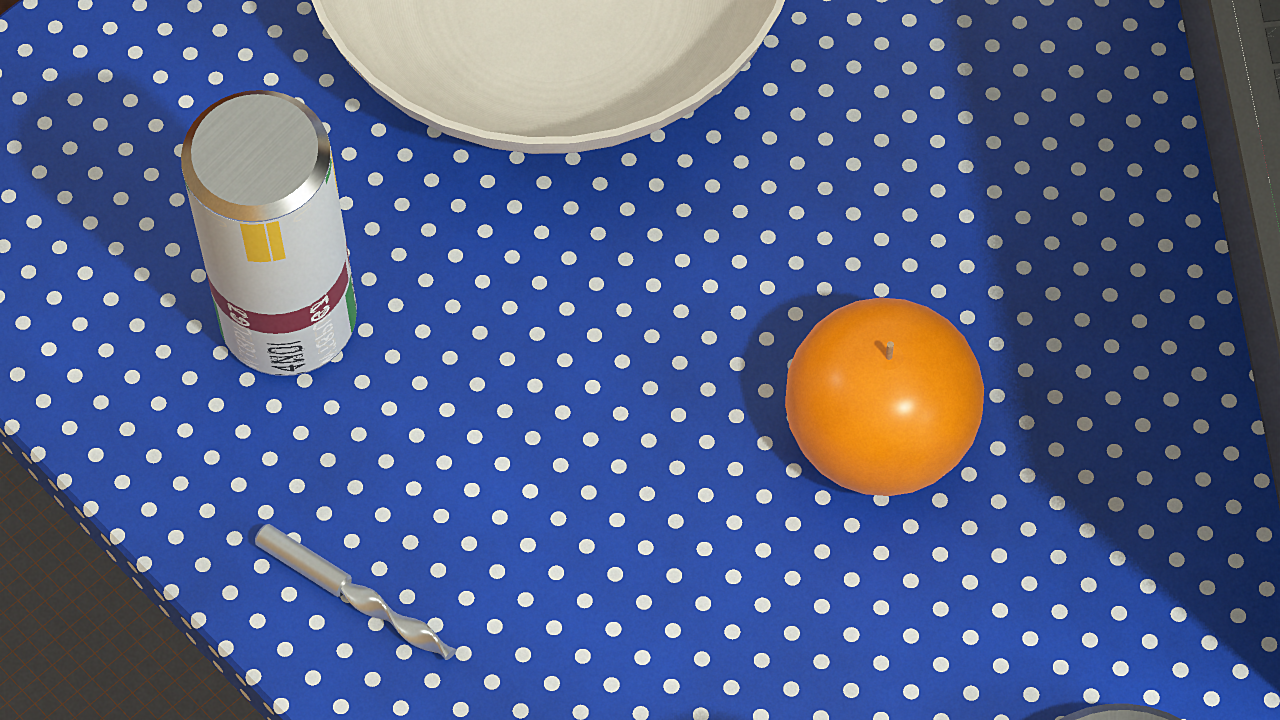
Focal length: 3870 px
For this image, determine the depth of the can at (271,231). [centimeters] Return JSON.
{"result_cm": 137}
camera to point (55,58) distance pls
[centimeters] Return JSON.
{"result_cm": 154}
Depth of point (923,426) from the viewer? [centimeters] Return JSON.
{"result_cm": 140}
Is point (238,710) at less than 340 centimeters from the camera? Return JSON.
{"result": true}
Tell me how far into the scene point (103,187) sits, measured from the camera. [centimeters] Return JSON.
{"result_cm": 151}
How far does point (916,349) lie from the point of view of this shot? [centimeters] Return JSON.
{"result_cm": 141}
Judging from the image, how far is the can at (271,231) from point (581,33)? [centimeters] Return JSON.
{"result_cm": 22}
